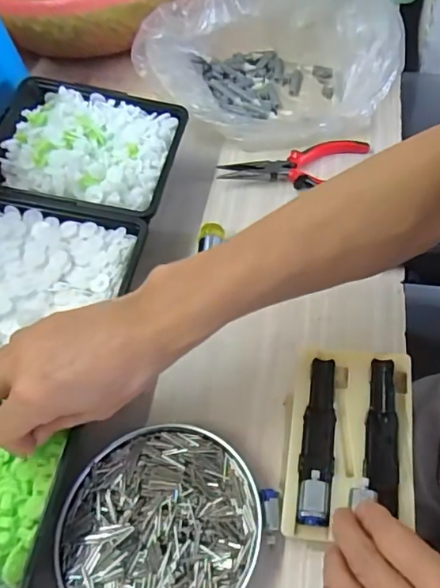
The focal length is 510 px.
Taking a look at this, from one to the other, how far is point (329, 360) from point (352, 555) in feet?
0.486

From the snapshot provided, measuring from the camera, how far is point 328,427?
1.228ft

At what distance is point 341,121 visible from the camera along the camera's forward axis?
52.7 centimetres

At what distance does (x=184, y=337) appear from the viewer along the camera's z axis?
12.51 inches

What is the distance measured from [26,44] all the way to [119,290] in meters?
0.397

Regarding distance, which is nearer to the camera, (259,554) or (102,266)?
(259,554)

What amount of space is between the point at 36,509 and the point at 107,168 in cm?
28.4

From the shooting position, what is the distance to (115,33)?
24.56 inches

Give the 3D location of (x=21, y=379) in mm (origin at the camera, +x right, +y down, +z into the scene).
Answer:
(-110, 48, 315)

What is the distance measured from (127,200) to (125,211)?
0.016 metres

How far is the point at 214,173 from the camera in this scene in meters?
0.534

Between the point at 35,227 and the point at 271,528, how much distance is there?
30.5cm

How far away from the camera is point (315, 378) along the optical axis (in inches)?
15.63

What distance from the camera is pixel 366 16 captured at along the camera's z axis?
54.7 centimetres

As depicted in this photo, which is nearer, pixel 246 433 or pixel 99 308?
pixel 99 308

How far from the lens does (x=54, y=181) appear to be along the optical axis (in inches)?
18.67

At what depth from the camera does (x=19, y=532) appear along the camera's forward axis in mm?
349

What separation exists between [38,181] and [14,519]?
0.900 feet

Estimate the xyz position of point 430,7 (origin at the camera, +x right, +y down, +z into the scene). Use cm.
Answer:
(27.3, -37.0, 61.1)

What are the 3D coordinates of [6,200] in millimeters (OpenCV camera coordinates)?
(-176, -81, 463)

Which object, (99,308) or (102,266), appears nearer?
(99,308)
